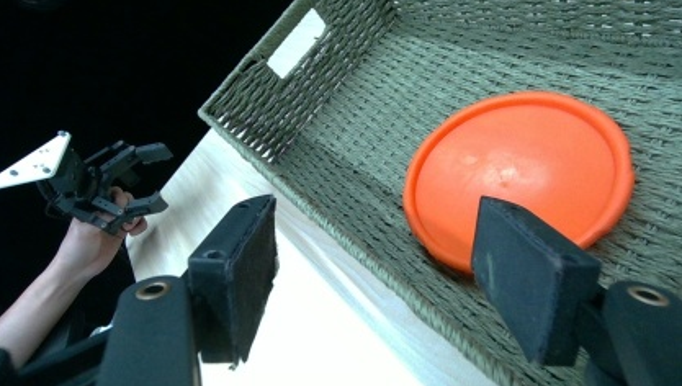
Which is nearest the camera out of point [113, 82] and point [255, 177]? point [255, 177]
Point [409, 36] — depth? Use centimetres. ~41.5 cm
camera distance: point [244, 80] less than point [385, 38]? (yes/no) yes
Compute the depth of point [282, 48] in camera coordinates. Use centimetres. ~60.3 cm
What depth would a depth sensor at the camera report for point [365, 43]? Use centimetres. ~43.7 cm
